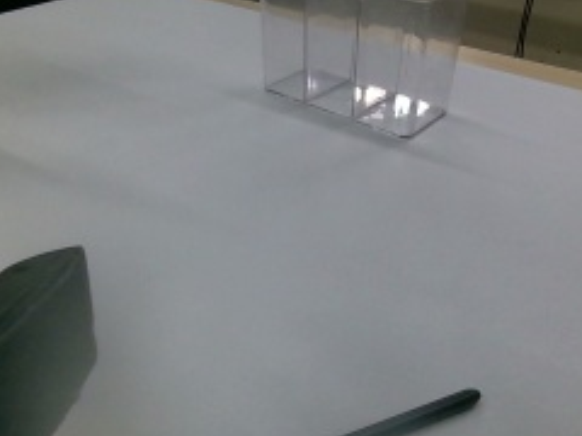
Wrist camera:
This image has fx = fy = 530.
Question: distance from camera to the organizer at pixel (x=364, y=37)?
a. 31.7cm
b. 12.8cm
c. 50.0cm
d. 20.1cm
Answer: a. 31.7cm

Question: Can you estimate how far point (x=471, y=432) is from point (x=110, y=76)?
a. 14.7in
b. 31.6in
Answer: a. 14.7in

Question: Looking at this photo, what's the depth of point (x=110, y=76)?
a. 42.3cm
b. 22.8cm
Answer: a. 42.3cm

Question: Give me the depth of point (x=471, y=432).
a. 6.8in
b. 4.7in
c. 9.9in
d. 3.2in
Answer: a. 6.8in

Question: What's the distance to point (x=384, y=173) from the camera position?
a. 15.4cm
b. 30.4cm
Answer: b. 30.4cm

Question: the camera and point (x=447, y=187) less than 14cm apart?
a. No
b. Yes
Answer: a. No

